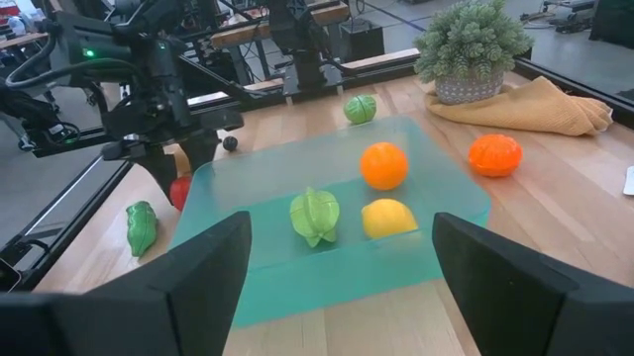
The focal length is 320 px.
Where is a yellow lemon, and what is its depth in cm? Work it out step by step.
Position in the image: (388, 217)
Endpoints: (363, 222), (410, 211)
Apparent size = sqrt((410 - 363)^2 + (222 - 211)^2) = 48 px
Physical size ≈ 4.4 cm
Depth = focal length * physical size / apparent size = 320 * 4.4 / 48 = 29.3 cm
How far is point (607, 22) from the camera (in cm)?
253.2
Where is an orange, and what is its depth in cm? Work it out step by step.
Position in the image: (383, 158)
Endpoints: (384, 142), (384, 190)
Apparent size = 190 - 142 = 48 px
Physical size ≈ 5.3 cm
Depth = focal length * physical size / apparent size = 320 * 5.3 / 48 = 35.3 cm
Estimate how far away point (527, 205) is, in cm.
31.6
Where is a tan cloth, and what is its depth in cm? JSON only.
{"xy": [531, 107], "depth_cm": 41.2}
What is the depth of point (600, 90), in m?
0.42
